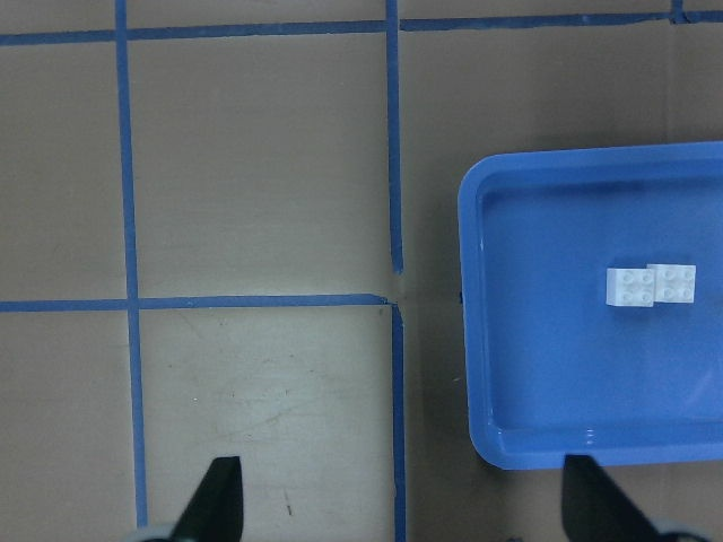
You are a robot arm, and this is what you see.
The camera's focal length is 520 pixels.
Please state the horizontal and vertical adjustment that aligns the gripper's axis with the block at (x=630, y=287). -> About 8.3in right and 0.5in up.
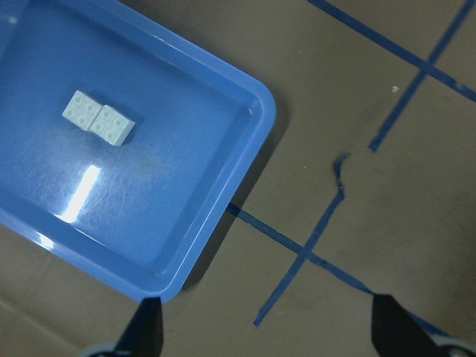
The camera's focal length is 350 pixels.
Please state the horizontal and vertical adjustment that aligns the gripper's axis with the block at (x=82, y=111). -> About 7.1in left and 4.2in up.
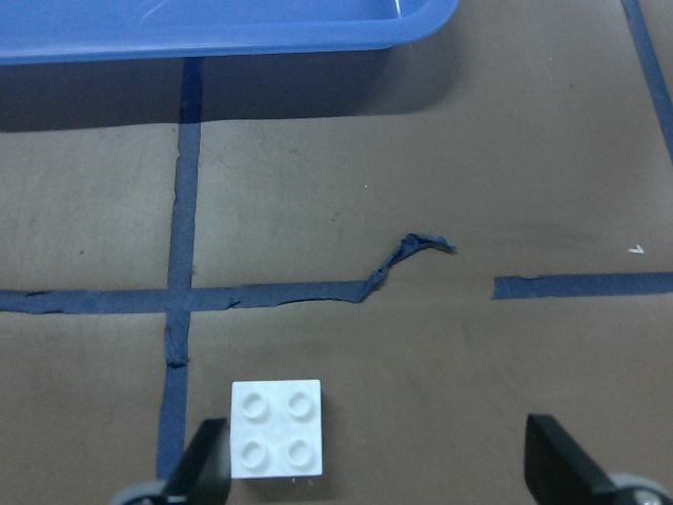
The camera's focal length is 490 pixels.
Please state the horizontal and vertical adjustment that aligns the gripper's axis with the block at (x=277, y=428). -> About 1.3in left and 0.3in down.
